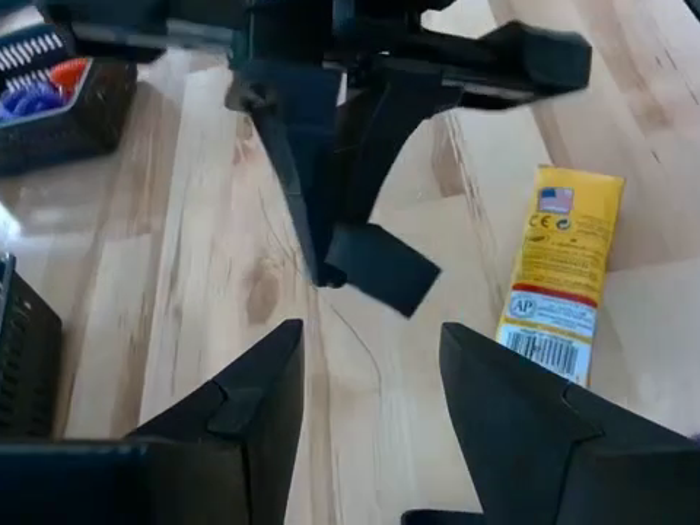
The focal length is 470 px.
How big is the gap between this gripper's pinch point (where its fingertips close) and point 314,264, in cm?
6.4

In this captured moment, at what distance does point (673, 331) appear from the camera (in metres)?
0.190

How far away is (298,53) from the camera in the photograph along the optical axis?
0.143 meters

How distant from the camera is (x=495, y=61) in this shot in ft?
0.564

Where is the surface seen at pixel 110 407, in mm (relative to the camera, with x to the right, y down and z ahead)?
(-123, 74, 235)

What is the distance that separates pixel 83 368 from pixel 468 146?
0.242 metres

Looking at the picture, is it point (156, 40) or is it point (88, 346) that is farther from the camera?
point (88, 346)

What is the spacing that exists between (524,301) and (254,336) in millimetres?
127

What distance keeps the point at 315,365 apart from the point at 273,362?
14.1cm

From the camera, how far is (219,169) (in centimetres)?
29.8

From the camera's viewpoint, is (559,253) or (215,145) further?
(215,145)

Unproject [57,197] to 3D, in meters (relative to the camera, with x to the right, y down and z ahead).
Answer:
(-0.209, -0.046, 0.326)

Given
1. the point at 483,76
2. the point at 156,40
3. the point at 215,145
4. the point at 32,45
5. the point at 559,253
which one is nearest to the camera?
the point at 156,40

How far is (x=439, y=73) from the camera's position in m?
0.155

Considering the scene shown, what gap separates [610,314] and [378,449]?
111 mm

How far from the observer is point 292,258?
251 millimetres

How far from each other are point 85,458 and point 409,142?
0.256m

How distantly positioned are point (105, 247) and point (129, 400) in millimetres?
107

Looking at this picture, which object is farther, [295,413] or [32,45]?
[32,45]

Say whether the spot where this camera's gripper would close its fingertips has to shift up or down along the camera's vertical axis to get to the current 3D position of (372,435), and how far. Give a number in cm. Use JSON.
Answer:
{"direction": "down", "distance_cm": 5.3}

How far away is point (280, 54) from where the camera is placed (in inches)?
5.53

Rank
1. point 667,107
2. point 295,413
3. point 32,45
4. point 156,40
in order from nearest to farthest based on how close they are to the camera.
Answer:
point 295,413 < point 156,40 < point 667,107 < point 32,45

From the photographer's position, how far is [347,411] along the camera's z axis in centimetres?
20.5

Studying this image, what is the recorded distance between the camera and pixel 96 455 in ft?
0.112

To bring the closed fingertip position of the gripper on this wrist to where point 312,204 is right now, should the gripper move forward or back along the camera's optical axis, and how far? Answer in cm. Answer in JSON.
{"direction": "forward", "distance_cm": 5.1}

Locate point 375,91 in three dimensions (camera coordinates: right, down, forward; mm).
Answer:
(8, -56, 157)

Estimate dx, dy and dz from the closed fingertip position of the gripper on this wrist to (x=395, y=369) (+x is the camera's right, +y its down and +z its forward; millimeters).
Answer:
(15, 27, 100)
